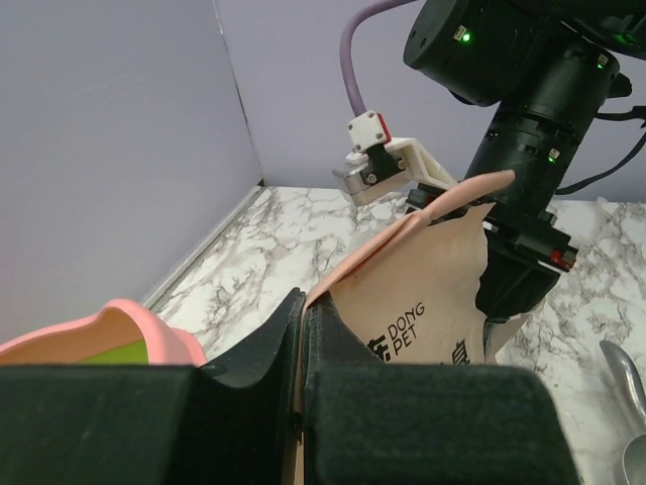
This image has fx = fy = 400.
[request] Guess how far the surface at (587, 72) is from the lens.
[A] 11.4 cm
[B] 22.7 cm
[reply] [B]
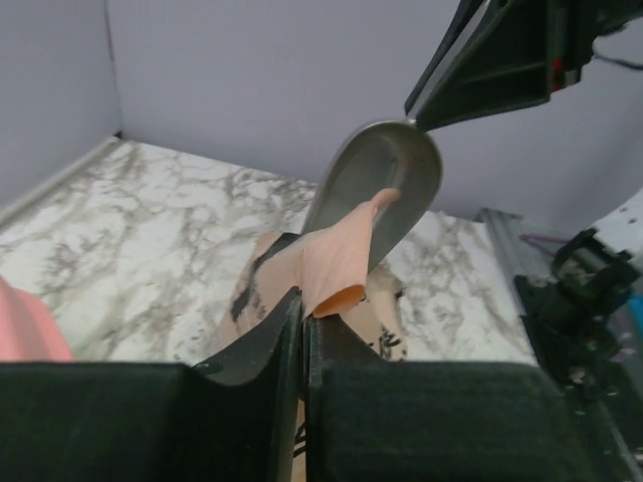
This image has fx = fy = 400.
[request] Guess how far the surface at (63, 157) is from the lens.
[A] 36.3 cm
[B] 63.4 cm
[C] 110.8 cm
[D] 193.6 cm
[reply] [B]
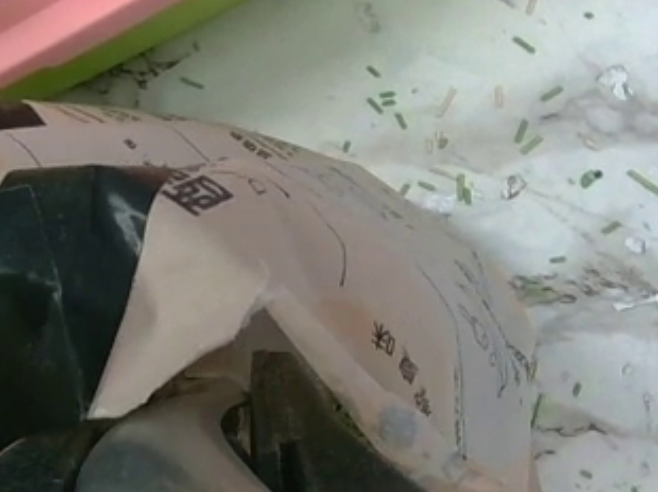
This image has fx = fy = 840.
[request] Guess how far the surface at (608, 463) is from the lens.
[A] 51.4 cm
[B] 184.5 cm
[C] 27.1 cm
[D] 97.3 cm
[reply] [C]
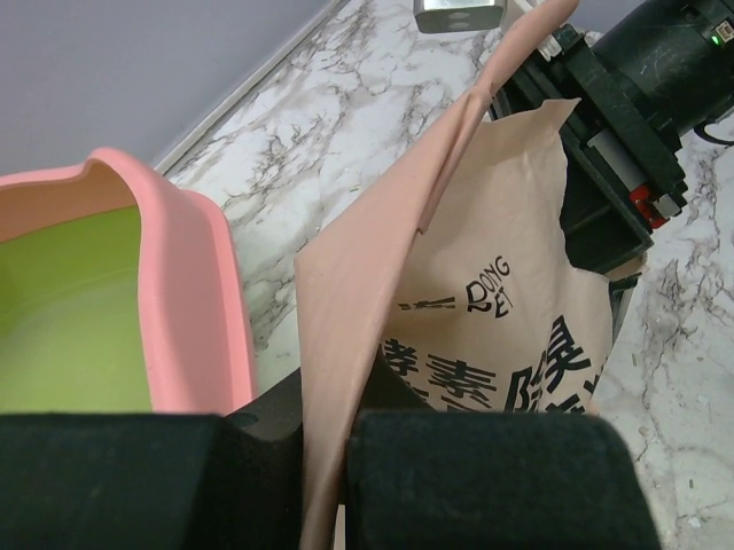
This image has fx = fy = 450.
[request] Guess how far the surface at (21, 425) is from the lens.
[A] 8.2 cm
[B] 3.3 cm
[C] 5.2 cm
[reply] [B]
